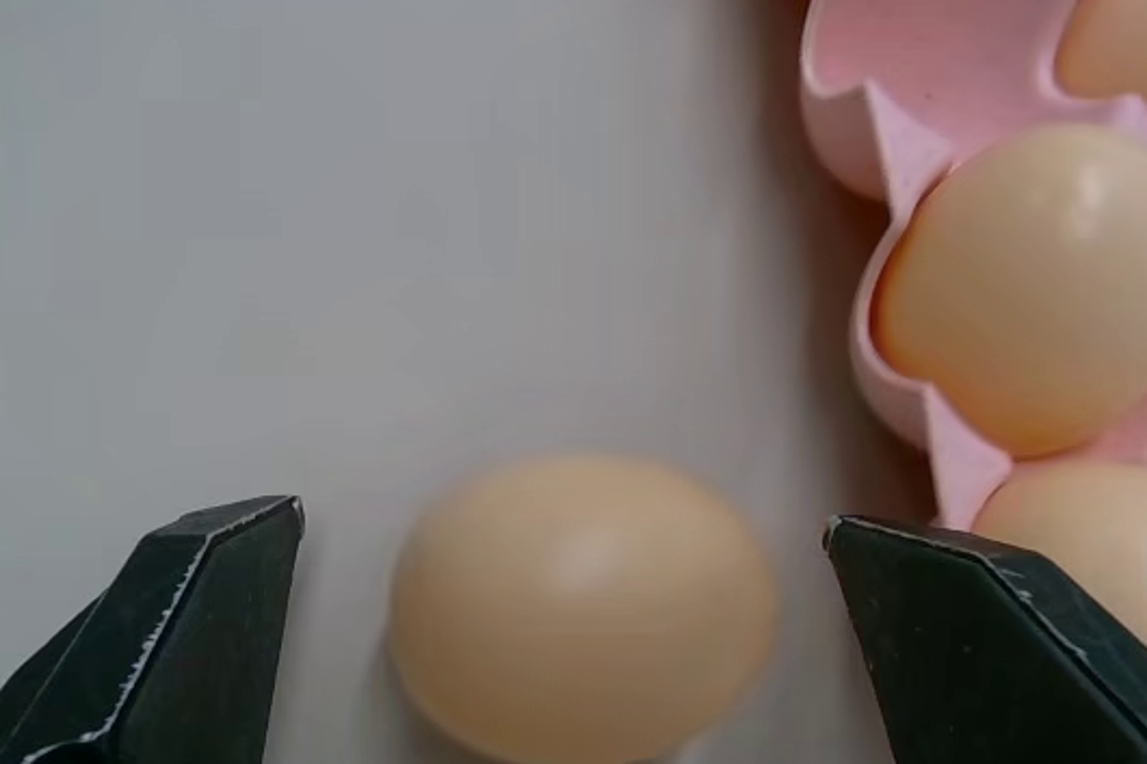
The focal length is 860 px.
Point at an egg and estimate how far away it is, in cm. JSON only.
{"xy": [587, 598], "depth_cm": 8.9}
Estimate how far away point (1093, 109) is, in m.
0.128
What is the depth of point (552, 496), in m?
0.095
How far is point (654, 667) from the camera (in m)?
0.090
